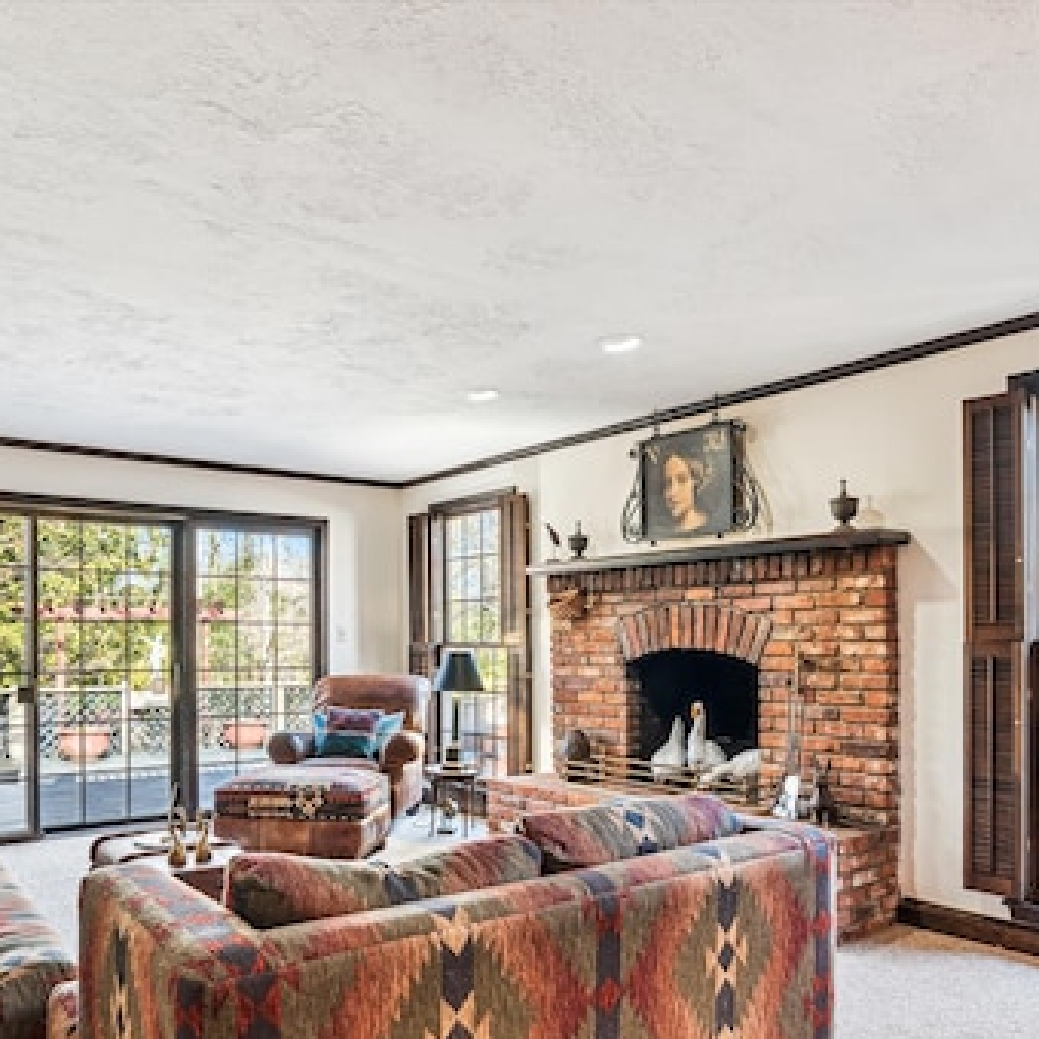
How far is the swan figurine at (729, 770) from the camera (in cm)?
454.7
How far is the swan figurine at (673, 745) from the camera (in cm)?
492.6
